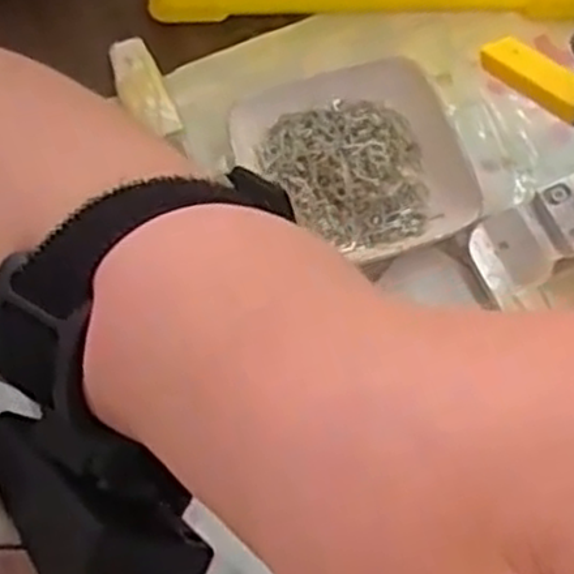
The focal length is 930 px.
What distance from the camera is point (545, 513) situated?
11.9 cm

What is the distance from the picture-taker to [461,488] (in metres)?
0.12

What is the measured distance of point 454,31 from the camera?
0.45 m

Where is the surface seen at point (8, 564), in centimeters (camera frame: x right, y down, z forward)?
(-7.4, 7.3, 25.9)

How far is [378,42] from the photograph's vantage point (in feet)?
1.50

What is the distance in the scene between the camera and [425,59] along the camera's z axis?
44.8 centimetres

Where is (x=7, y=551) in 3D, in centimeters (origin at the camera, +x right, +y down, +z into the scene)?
(-7.4, 6.9, 25.6)

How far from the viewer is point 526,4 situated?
462 millimetres

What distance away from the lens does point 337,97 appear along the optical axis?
43.8 centimetres

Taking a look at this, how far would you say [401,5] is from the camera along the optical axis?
463 millimetres

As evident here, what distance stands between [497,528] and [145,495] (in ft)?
0.41

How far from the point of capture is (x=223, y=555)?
37.3 cm

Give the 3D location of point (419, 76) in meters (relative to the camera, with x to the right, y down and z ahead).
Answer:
(0.063, -0.100, 0.433)
